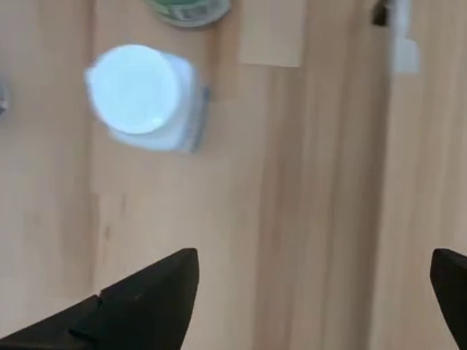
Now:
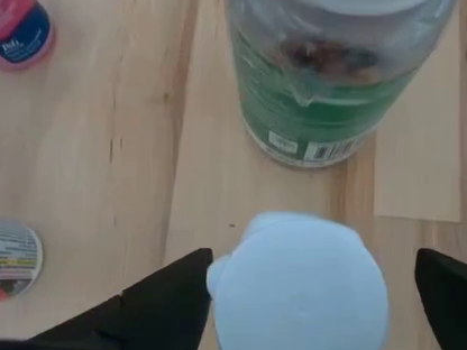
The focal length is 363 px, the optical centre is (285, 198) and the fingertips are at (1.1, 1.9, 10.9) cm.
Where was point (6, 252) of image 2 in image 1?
out of view
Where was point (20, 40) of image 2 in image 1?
out of view
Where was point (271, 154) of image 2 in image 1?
[159, 16]
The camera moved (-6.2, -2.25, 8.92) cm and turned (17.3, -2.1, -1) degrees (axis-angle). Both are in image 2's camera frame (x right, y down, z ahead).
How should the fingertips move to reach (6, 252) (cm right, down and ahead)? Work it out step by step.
Same point in image 1: out of view, so can't triangulate
Estimated depth ~ 13.5 cm
Right of the camera = (x - centre x) * depth / focal length = (6 - 285) * 13.5 / 363 = -10.4 cm
Down from the camera = (y - centre y) * depth / focal length = (252 - 198) * 13.5 / 363 = 2.0 cm
Offset = (right, down, depth) - fingertips = (-10.4, 2.0, 13.5) - (1.1, 1.9, 10.9) = (-11.5, 0.1, 2.6) cm
Is that point where the fingertips would close? no
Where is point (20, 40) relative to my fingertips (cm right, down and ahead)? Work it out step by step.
Same point in image 1: out of view, so can't triangulate
Estimated depth ~ 16.1 cm
Right of the camera ~ -11.9 cm
Down from the camera ~ -7.1 cm
Offset = (right, down, depth) - fingertips = (-11.9, -7.1, 16.1) - (1.1, 1.9, 10.9) = (-13.0, -9.0, 5.2) cm
Is that point where the fingertips would close? no
